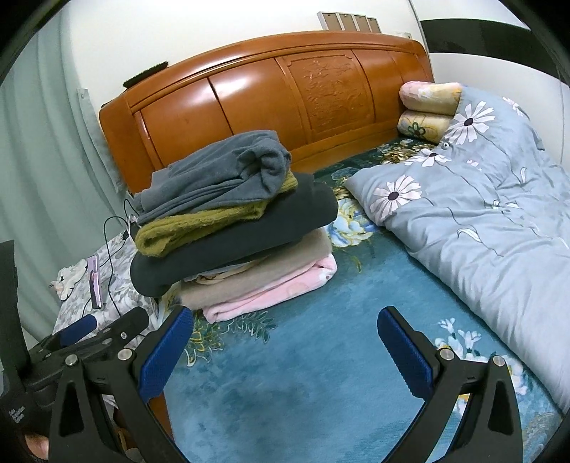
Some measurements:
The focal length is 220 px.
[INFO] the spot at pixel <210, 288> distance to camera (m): 0.395
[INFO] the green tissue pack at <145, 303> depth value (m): can't see any green tissue pack
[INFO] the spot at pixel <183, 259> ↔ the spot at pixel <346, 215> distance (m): 0.441
